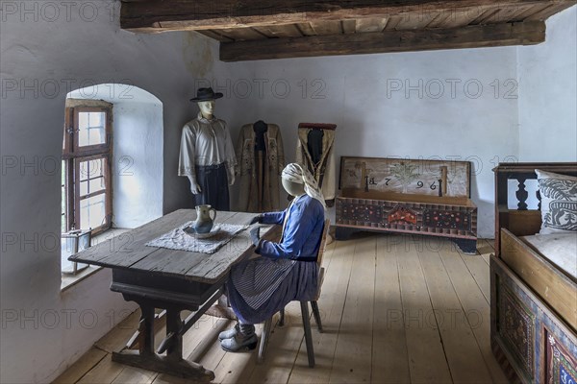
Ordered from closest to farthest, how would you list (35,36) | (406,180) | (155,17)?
(35,36) < (155,17) < (406,180)

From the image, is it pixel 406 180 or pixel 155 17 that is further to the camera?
pixel 406 180

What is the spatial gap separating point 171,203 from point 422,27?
326cm

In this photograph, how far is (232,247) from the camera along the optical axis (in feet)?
6.75

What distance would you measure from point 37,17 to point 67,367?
202cm

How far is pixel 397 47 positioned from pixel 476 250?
8.25 ft

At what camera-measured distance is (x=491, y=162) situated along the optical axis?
4.52 meters

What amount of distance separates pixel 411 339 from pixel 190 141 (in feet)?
7.79

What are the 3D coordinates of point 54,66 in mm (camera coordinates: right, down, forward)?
(-1318, -707, 2049)

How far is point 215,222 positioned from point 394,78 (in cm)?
326

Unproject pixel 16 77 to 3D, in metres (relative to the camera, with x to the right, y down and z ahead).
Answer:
(-1.37, -0.58, 1.83)

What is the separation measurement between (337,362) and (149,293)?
1.20 meters

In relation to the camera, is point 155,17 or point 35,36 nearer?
point 35,36

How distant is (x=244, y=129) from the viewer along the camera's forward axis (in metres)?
4.50

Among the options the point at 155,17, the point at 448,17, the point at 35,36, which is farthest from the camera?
the point at 448,17

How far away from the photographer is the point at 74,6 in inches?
86.6

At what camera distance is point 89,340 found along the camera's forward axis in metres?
2.42

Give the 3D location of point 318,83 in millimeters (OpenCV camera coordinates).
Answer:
(407, -1468, 4895)

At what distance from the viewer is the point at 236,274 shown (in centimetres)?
208

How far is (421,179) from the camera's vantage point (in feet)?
15.4

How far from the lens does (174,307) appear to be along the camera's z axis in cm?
203

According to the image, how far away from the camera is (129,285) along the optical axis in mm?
1995

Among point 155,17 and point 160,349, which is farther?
point 155,17
